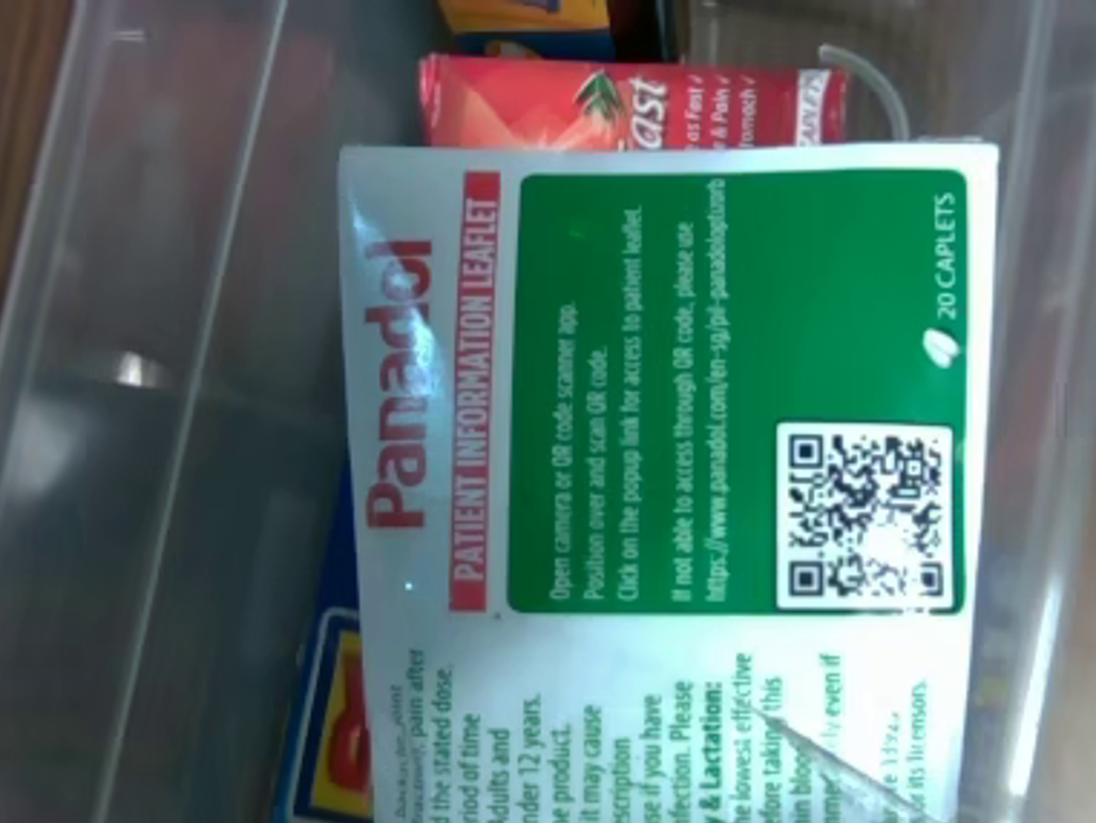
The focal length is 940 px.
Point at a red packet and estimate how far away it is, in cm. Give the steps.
Pixel: (553, 105)
Edges: (420, 100), (845, 116)
Size in pixels = sqrt((845 - 420)^2 + (116 - 100)^2) = 425 px
Physical size ≈ 8.0 cm
Depth = focal length * physical size / size in pixels = 940 * 8.0 / 425 = 17.7 cm
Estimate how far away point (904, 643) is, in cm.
6.8
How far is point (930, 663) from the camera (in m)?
0.07
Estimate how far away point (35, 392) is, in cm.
12.2
